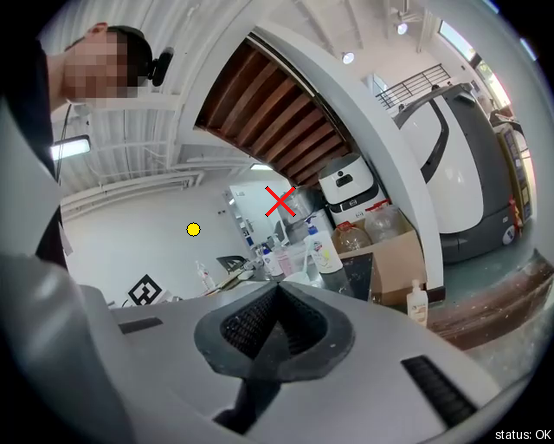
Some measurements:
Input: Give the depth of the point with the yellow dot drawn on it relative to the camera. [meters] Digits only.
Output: 2.23
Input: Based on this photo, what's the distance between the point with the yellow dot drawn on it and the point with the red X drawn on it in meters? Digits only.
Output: 1.76
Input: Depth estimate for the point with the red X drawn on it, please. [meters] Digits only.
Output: 1.79
